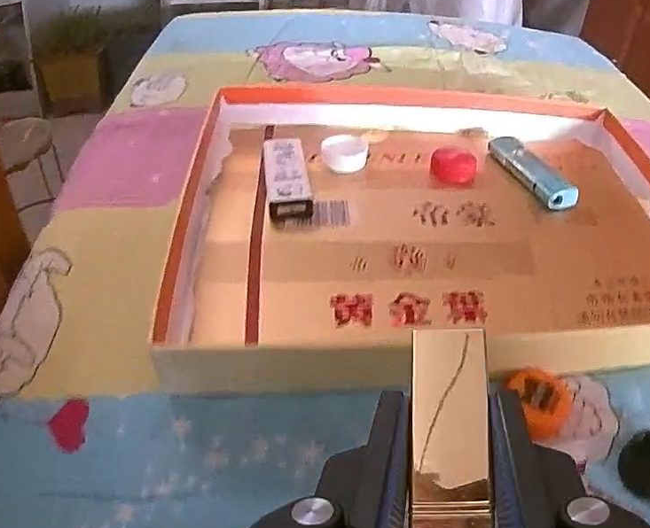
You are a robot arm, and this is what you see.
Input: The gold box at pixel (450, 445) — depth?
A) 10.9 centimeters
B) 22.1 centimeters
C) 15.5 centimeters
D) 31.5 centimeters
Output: A
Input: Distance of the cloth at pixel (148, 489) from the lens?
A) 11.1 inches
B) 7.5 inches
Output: B
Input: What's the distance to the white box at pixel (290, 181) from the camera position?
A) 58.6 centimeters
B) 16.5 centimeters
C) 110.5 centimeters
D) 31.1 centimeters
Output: D
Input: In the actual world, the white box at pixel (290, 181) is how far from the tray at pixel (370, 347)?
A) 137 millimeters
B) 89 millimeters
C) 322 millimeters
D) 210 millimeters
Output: A
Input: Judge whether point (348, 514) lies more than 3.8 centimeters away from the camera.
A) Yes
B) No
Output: A
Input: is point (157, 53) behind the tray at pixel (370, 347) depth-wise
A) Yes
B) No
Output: A
